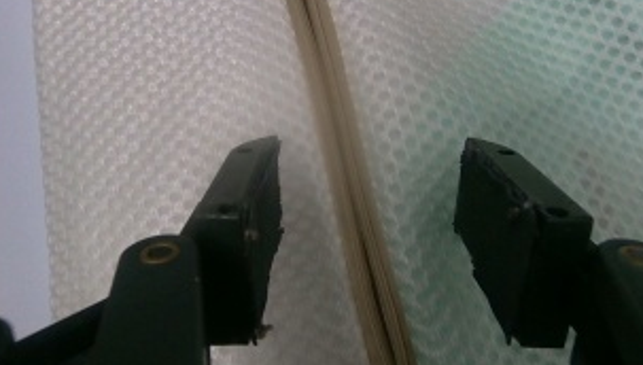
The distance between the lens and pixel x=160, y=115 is 0.121 m.
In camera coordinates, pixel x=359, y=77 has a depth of 0.125 m.
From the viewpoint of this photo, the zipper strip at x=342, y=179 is 0.111 m away.
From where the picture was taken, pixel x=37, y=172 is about 0.134 m away.
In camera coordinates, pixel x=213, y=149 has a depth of 0.116 m.
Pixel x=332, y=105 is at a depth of 0.123 m.
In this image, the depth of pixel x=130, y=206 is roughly 0.112 m.
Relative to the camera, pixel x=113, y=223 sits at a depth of 0.111 m.
